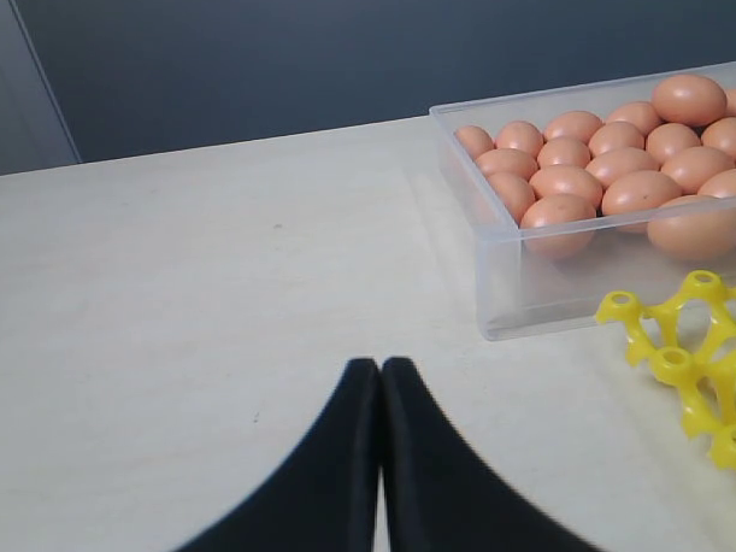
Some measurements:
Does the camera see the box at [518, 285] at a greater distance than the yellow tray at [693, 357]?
Yes.
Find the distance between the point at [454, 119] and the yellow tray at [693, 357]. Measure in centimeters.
That's roughly 28 centimeters.
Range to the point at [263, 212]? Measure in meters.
0.52 meters from the camera.
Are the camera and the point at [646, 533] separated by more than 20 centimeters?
Yes.
